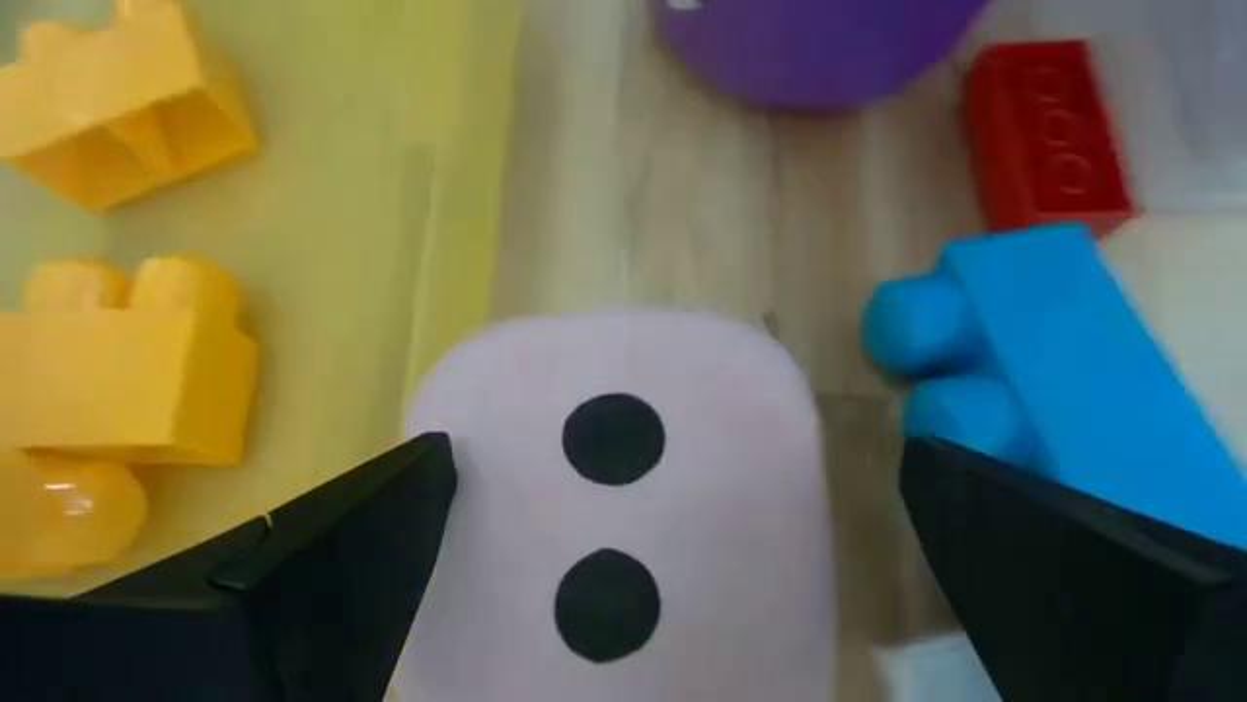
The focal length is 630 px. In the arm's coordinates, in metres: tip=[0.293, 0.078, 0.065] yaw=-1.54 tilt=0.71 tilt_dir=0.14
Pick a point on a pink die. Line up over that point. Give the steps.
Pink die: at (620, 496)
Where the gripper would land: (685, 466)
Error right in the image ≈ -0.010 m
Error up in the image ≈ -0.006 m
Image right, in the arm's axes = (cos(yaw), sin(yaw)) = (cos(-1.54), sin(-1.54)) = (0.031, -1.000)
Image up, in the arm's axes = (-sin(yaw), cos(yaw)) = (1.000, 0.031)
Move = error right × image right + error up × image up = -0.010 × (0.031, -1.000) + (-0.006) × (1.000, 0.031) = (-0.006, 0.010) m
New position = tip + move = (0.293, 0.078) + (-0.006, 0.010) = (0.287, 0.088) m
Length of the move = √((-0.006)² + 0.010²) = 0.012 m
Lined up before the move (within 0.02 m)? 0.012 < 0.02, so yes
